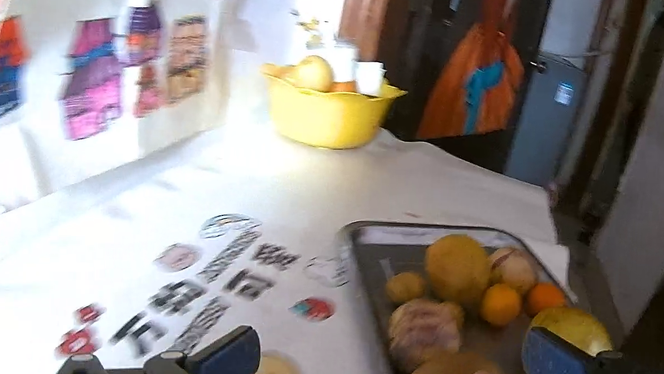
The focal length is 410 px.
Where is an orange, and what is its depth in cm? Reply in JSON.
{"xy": [499, 307], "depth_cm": 31.7}
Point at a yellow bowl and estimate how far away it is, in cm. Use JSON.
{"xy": [305, 116], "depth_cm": 54.7}
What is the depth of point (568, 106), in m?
1.877
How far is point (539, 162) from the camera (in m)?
2.009
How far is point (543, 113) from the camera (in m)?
1.857
